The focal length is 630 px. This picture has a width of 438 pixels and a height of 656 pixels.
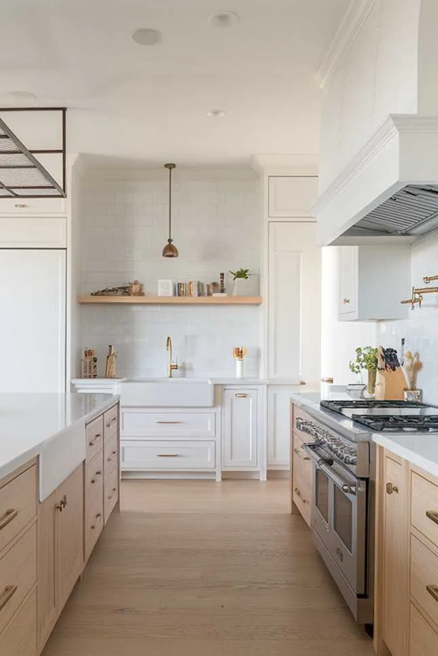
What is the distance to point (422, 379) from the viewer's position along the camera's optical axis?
11.1ft

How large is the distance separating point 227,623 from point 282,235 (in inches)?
145

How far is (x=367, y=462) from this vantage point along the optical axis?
234cm

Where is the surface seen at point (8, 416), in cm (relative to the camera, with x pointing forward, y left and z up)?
(257, 88, -37)

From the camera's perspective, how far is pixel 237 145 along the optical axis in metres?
5.33

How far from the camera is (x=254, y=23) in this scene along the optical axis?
334cm

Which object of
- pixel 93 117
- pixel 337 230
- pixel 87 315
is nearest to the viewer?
pixel 337 230

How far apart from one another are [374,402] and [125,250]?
3410 mm

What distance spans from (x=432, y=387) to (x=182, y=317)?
311 centimetres

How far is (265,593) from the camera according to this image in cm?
280

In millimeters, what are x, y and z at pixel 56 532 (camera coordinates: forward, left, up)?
(2241, 597, -755)

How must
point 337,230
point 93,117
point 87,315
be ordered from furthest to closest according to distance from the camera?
point 87,315, point 93,117, point 337,230

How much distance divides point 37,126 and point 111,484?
109 inches

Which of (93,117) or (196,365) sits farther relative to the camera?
(196,365)

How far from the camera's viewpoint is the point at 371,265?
364cm

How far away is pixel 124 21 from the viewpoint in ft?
10.8

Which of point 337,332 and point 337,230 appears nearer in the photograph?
point 337,230

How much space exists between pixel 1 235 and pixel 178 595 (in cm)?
375

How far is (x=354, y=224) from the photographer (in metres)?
3.12

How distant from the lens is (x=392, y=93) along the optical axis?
261 cm

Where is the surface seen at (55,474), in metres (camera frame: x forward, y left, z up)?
(2.14, 0.57, -0.51)

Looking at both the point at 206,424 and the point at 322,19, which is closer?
the point at 322,19

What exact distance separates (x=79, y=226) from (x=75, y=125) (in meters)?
1.13
